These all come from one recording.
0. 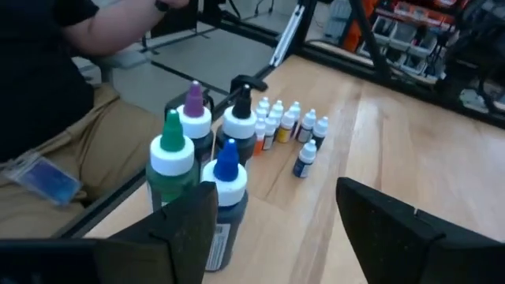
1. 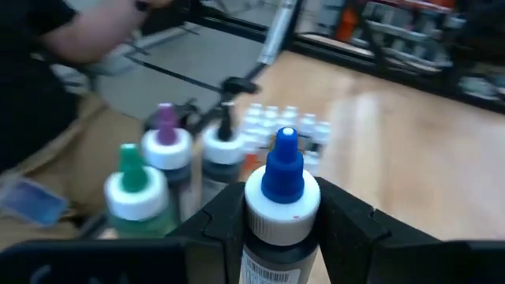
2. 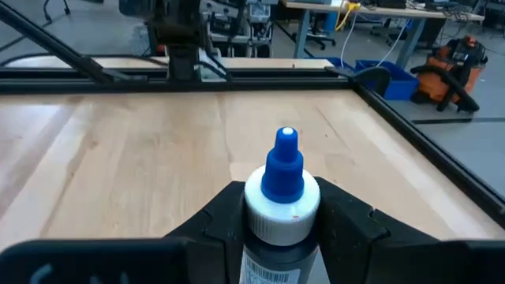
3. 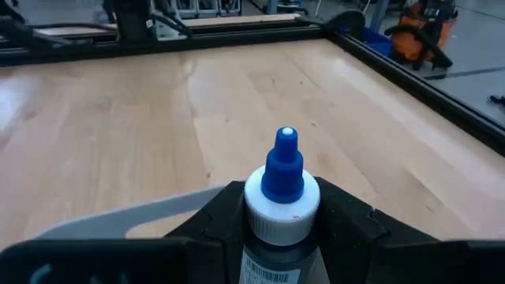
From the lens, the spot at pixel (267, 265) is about 9.1 cm away.
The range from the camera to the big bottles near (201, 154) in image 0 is 20.1 cm.
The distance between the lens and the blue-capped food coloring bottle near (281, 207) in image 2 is 8.4 cm.
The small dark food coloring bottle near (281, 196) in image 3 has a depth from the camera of 8.4 cm.
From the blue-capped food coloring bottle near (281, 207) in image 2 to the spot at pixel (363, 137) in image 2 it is 37.8 cm.
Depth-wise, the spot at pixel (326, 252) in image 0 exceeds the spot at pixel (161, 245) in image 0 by 17.8 cm.
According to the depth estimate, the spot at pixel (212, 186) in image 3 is 22.4 cm from the camera.
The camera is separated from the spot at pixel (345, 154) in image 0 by 35.5 cm.
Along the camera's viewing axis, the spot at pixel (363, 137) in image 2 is 42.0 cm out.
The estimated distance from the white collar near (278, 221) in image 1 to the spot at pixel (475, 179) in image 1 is 38.4 cm.
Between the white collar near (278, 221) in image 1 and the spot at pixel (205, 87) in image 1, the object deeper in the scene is the spot at pixel (205, 87) in image 1.
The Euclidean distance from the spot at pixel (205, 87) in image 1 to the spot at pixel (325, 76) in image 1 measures 162.3 cm.
